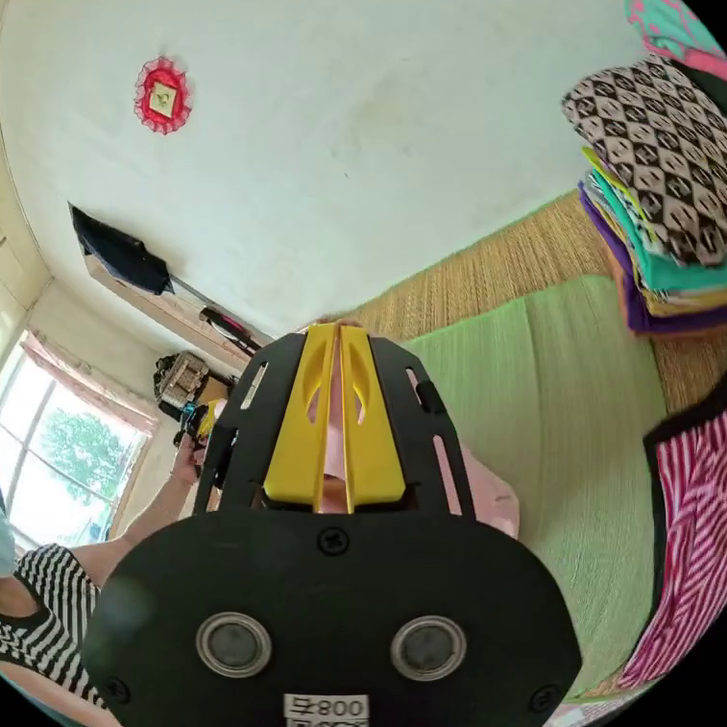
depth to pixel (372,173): 56.1 centimeters
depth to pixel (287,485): 6.2 centimeters
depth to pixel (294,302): 111.6 centimeters
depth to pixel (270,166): 57.5 centimeters
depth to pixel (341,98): 39.9 centimeters
